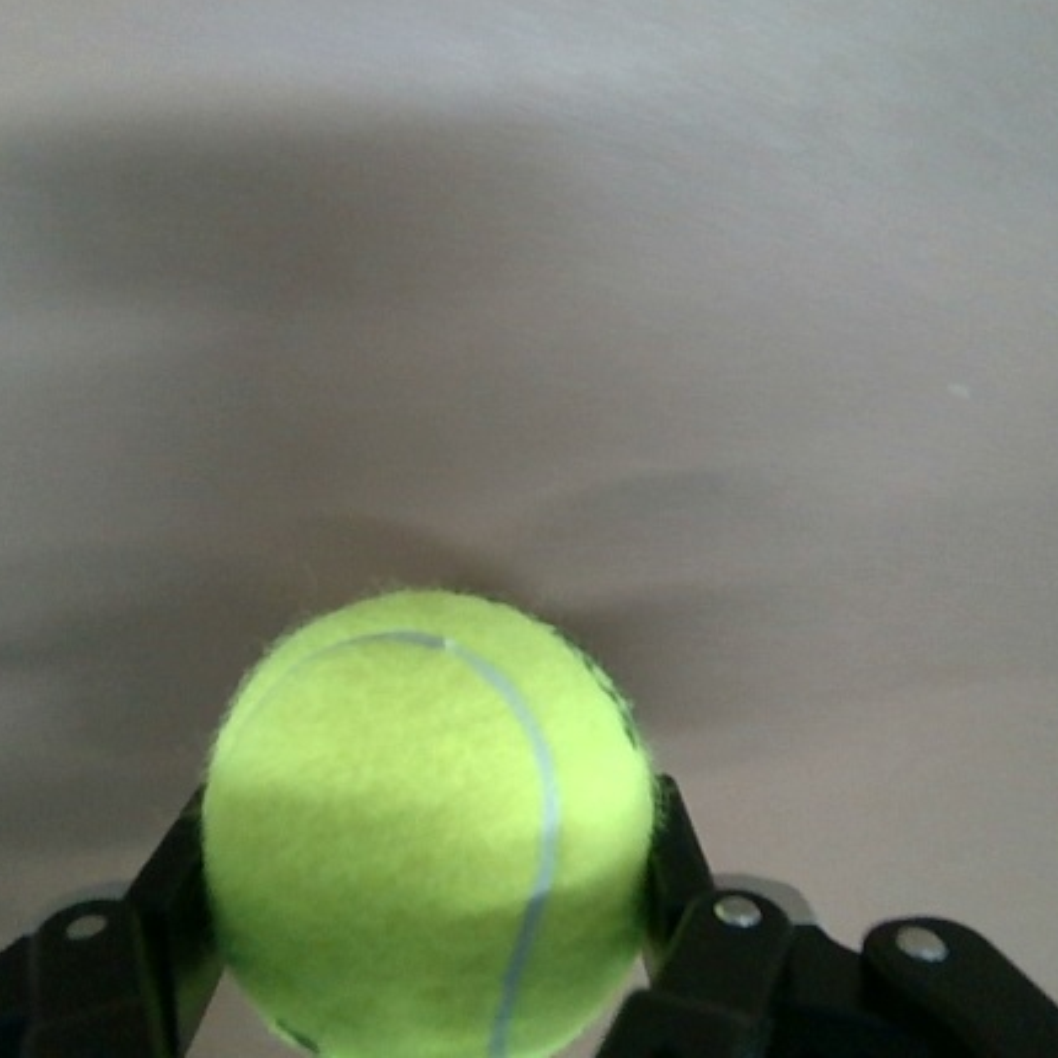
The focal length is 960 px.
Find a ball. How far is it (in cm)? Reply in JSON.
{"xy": [426, 825], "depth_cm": 11.3}
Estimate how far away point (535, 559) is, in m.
0.19
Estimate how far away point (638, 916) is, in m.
0.12
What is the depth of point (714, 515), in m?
0.19
